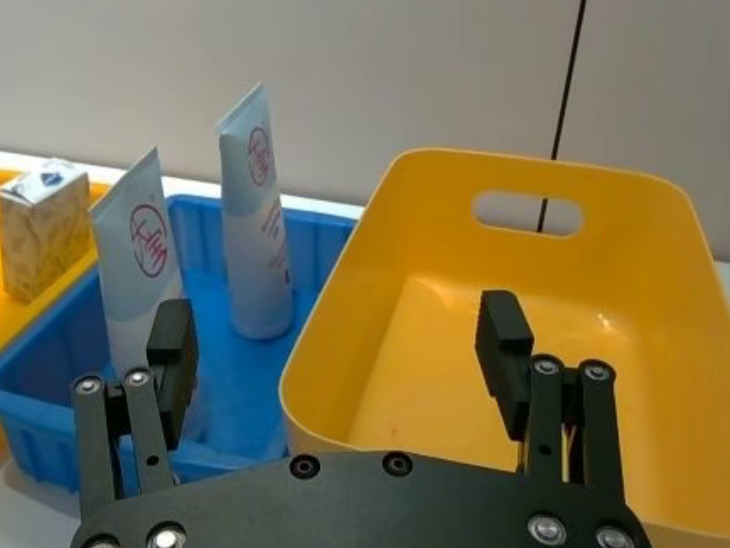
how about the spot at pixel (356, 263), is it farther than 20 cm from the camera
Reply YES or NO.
YES

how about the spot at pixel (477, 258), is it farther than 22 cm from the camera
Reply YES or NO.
YES

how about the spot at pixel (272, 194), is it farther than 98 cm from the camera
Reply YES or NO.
NO

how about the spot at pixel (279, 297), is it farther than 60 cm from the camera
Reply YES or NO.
NO

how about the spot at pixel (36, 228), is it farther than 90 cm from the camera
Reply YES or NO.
NO

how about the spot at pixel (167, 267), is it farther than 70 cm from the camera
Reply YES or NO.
NO

